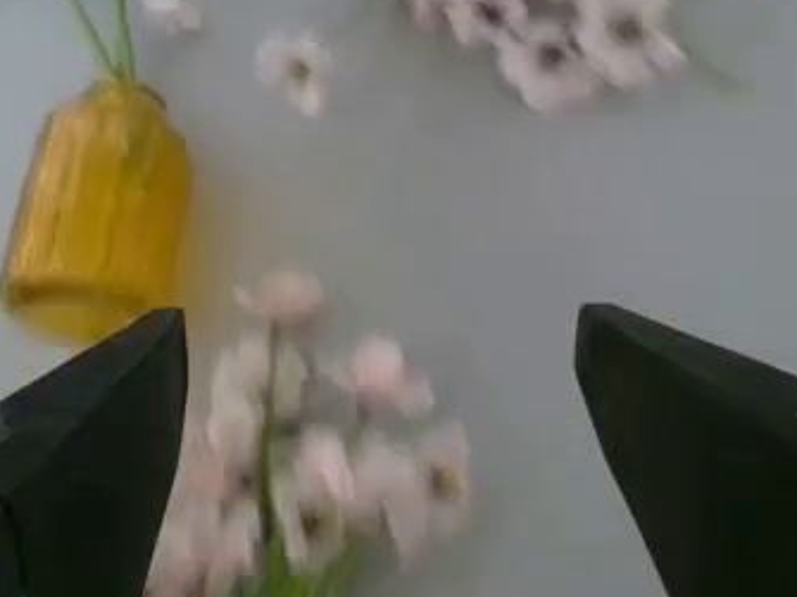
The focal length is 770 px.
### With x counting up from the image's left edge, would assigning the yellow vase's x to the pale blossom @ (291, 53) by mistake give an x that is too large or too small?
too small

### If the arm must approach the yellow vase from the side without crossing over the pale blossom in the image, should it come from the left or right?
left

